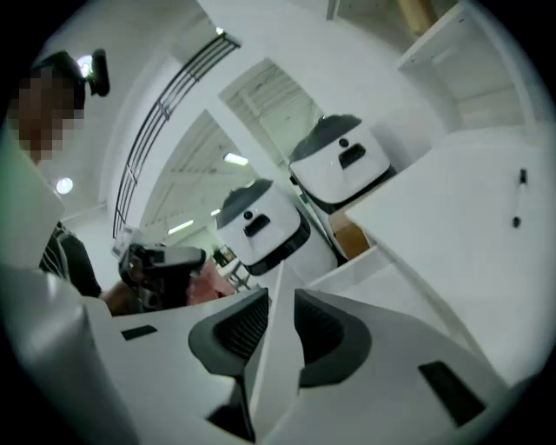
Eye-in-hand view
What is the distance between the spot at pixel x=327, y=259 and the spot at pixel x=357, y=258, measured point to point?
[A] 57 cm [B] 117 cm [C] 27 cm [D] 243 cm
A
From where this photo was taken, how far away is the spot at pixel x=174, y=256?
[A] 31 cm [B] 62 cm [C] 122 cm [D] 16 cm
D
Figure out whether the spot at pixel x=357, y=258 or the spot at pixel x=304, y=141 is nearer the camera.
[A] the spot at pixel x=357, y=258 [B] the spot at pixel x=304, y=141
A
